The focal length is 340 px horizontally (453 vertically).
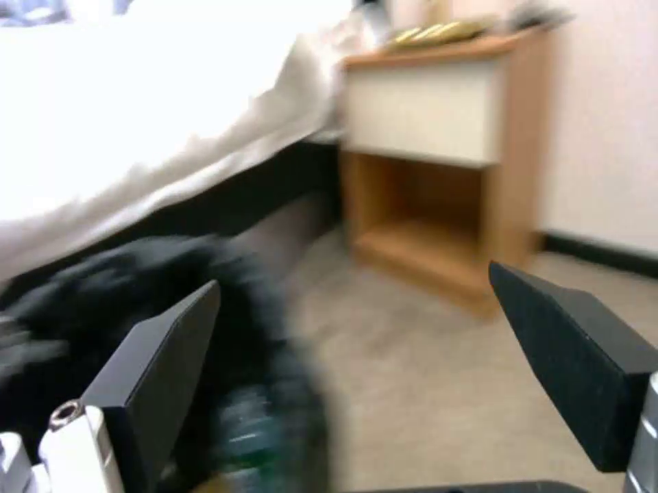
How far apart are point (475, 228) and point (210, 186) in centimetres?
68.2

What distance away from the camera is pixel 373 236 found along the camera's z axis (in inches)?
38.28

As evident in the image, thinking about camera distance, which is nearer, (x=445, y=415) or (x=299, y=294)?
(x=445, y=415)

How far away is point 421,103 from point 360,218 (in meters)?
0.334

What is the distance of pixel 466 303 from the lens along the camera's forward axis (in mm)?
773

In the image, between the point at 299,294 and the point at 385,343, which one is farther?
the point at 299,294

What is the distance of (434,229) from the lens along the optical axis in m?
0.952

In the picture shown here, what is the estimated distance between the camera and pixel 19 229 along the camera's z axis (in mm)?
463

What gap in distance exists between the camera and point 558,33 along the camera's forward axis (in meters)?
0.755

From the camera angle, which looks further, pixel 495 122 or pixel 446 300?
pixel 446 300

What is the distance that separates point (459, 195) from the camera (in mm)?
1008

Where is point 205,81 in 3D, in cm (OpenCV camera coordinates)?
(-22.9, -22.5, 62.4)

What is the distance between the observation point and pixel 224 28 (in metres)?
0.640

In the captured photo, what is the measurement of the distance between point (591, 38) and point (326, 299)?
2.442 feet

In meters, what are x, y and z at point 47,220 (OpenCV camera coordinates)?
(-0.406, -0.024, 0.484)

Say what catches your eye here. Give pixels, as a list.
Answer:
- bottle [251,432]

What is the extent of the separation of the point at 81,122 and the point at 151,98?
0.105m

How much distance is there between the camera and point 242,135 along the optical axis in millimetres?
685
